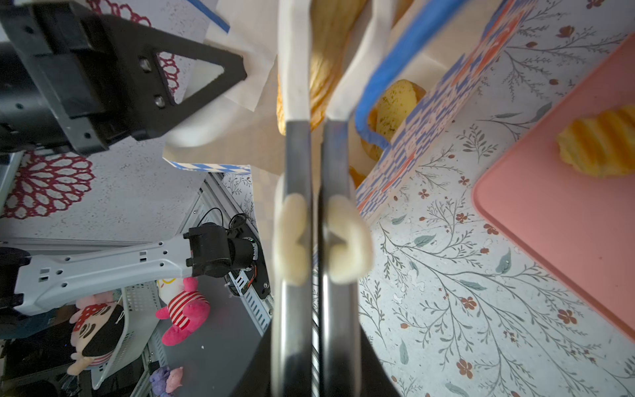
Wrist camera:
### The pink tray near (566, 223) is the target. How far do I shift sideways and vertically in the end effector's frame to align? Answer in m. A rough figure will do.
Right 0.29 meters, then down 0.05 meters.

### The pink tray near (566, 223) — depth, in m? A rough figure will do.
0.25 meters.

